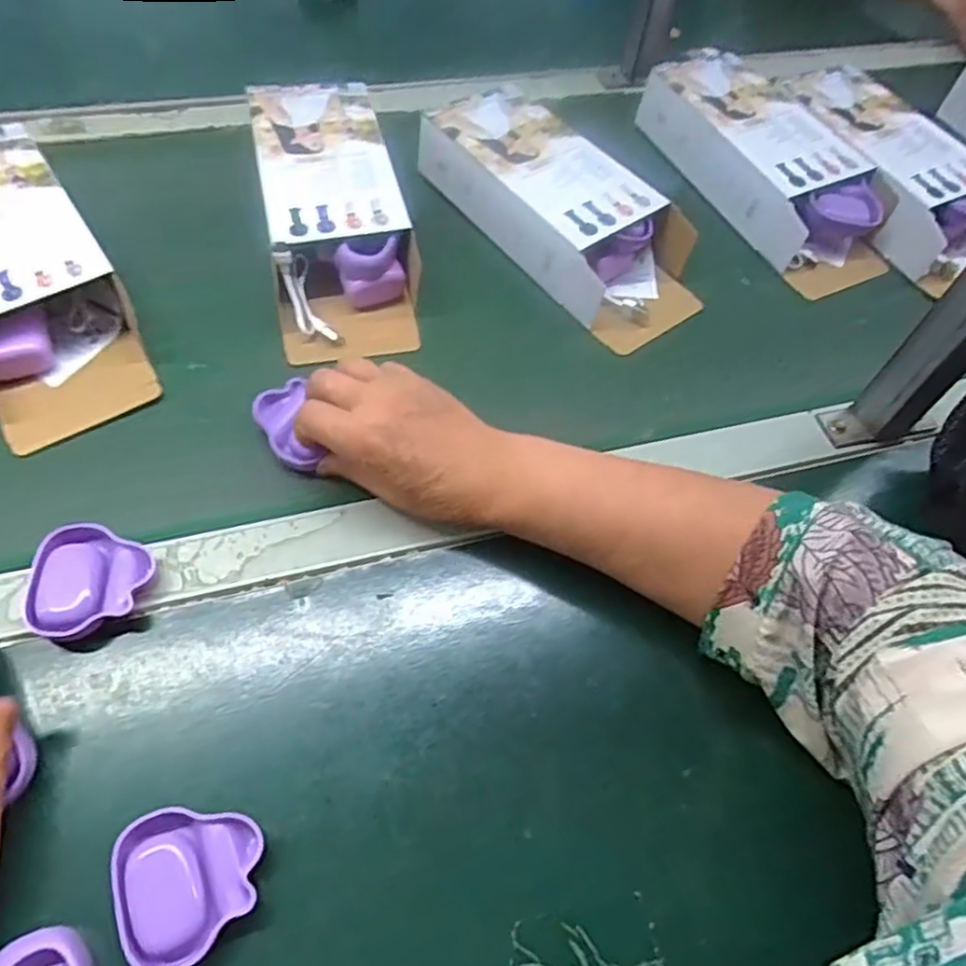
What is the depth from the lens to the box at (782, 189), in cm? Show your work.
Edges: (667, 61), (881, 275)
Physical span across the view ≈ 25.2 cm
Span in pixels = √((881 - 667)² + (275 - 61)²) = 303 px
Focal length ≈ 690 px
Distance = focal length · physical span / span in pixels = 690 · 25.2 / 303 = 57.4 cm
